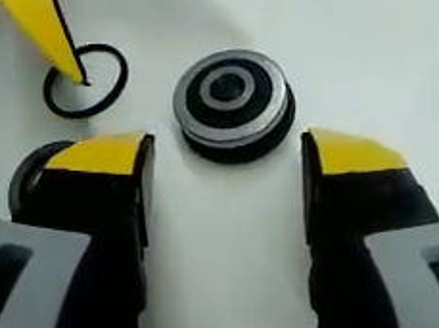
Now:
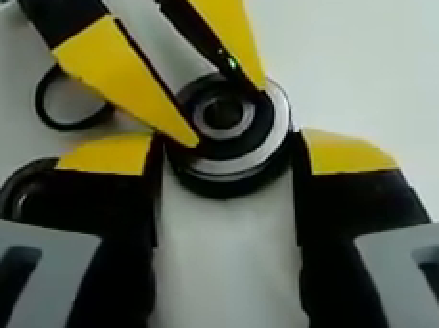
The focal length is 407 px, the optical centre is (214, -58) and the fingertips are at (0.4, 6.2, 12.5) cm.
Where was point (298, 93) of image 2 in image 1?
[301, 90]
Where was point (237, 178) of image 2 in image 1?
[238, 144]
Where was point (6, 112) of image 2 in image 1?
[16, 100]
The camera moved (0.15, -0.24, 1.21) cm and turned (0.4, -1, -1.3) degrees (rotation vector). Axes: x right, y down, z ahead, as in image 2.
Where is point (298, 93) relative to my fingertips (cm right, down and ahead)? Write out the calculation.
Same point in image 1: (301, 90)
Lens distortion: too large to triangulate
Depth ≈ 14.1 cm
Right of the camera ≈ 3.1 cm
Down from the camera ≈ 5.6 cm
From the fingertips = (right, down, depth) - fingertips = (3.1, 5.6, 14.1) - (0.4, 6.2, 12.5) = (2.7, -0.6, 1.6) cm
Between the fingers? no
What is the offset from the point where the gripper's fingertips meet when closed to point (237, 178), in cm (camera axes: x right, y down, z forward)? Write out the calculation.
Same point in image 1: (238, 144)
Lens distortion: too large to triangulate
Depth ≈ 10.5 cm
Right of the camera ≈ 0.7 cm
Down from the camera ≈ 6.9 cm
From the fingertips = (right, down, depth) - fingertips = (0.7, 6.9, 10.5) - (0.4, 6.2, 12.5) = (0.3, 0.7, -2.0) cm
Between the fingers? yes
